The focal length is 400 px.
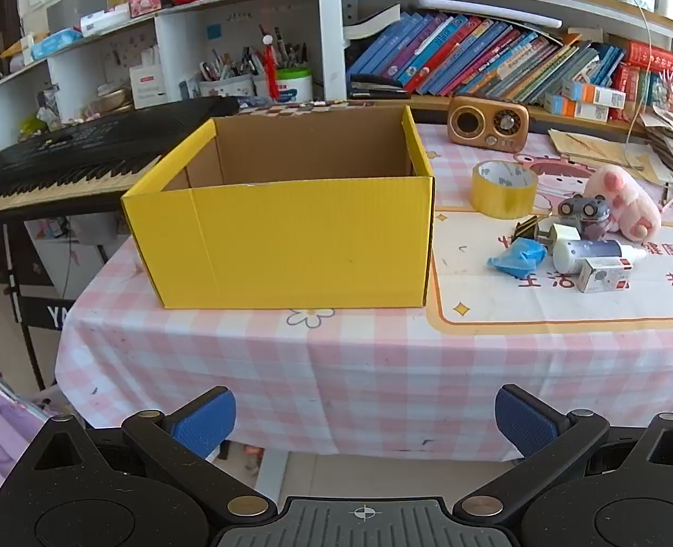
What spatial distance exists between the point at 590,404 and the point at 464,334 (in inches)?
6.30

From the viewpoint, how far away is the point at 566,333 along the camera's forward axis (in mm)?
291

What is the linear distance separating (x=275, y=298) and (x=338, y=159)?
21.3cm

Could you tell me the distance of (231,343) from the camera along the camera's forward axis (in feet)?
1.07

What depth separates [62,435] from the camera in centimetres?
7.5

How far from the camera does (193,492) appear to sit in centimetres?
6.2

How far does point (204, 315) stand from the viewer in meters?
0.34

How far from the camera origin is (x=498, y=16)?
2.140ft

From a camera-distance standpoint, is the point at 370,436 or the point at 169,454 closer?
the point at 169,454

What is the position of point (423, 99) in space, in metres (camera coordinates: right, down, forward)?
(0.177, -0.367, 0.772)

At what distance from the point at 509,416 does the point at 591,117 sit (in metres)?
0.86

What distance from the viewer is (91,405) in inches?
16.32

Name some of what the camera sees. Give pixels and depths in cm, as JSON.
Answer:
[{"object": "yellow box", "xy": [279, 239], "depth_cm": 29.3}]

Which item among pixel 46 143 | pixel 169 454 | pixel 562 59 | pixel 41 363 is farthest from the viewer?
pixel 41 363

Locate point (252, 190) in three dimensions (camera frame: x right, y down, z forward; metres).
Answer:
(-0.059, -0.057, 0.271)

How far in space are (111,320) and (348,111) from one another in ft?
1.10

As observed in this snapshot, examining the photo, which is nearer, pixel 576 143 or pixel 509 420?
pixel 509 420

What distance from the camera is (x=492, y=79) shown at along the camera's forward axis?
752 mm
